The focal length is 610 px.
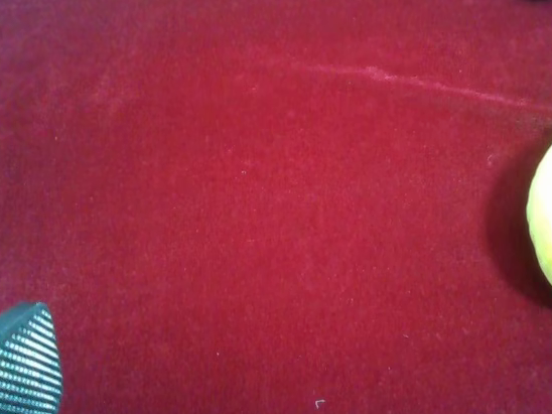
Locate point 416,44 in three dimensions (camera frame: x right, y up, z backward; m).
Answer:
(0.115, 0.133, -0.501)

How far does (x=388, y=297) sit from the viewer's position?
380 mm

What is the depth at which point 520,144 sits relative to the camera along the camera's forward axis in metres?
0.444

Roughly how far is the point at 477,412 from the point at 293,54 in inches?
11.71

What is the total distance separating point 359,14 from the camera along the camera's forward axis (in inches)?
20.51

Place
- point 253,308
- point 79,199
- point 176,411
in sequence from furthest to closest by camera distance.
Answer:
point 79,199
point 253,308
point 176,411

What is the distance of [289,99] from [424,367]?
0.725 ft

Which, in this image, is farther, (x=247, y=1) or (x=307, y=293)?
(x=247, y=1)

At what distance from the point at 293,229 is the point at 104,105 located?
178 millimetres

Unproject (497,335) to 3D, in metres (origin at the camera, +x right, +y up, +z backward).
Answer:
(0.132, -0.077, -0.367)

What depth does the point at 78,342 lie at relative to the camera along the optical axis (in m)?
0.367

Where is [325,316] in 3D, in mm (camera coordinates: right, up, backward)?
(30, -67, -373)

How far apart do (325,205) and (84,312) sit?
167mm

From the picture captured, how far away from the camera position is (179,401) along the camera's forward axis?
13.71 inches

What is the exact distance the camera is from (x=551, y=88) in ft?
1.559

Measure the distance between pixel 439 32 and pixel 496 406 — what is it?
0.305 metres

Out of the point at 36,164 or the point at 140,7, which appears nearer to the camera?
the point at 36,164

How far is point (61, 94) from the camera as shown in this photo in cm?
47.3

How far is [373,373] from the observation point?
355mm

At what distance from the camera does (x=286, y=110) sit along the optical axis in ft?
1.517

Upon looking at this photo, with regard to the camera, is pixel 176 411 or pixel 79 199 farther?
pixel 79 199

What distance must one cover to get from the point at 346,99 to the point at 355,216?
0.106 meters

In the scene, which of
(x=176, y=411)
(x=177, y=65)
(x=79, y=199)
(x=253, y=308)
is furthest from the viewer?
(x=177, y=65)
